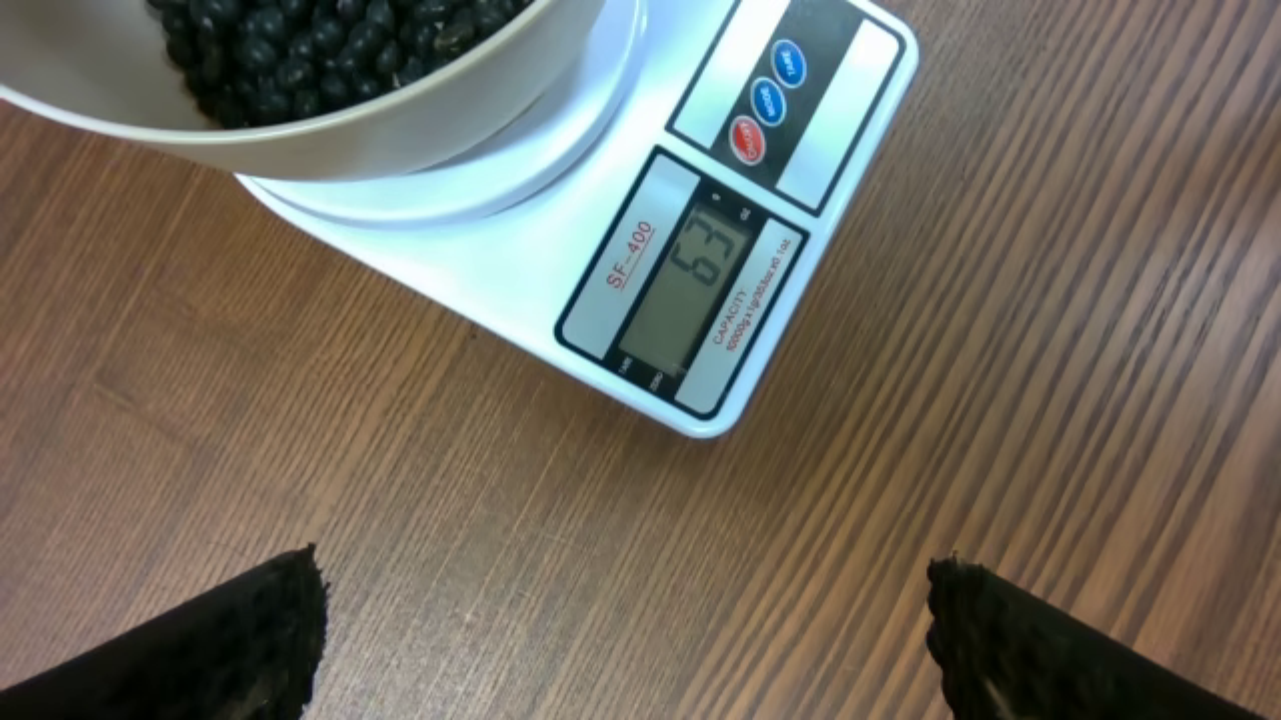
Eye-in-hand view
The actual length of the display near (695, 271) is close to 2.0 inches.
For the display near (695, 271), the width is 0.8 inches.
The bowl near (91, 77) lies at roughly 5.8 inches from the camera.
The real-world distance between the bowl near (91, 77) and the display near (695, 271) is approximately 6.1 inches.
